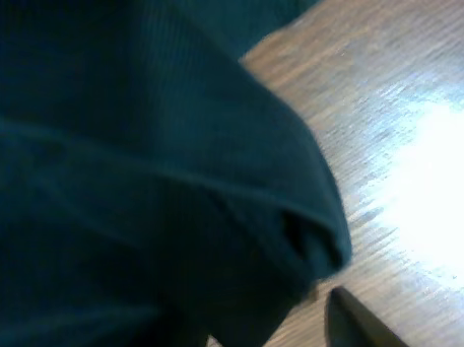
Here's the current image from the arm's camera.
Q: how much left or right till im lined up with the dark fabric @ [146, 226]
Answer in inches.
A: 1.2 inches to the left
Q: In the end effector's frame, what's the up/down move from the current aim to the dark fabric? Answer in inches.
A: 0.9 inches up
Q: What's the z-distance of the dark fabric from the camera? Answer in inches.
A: 3.4 inches
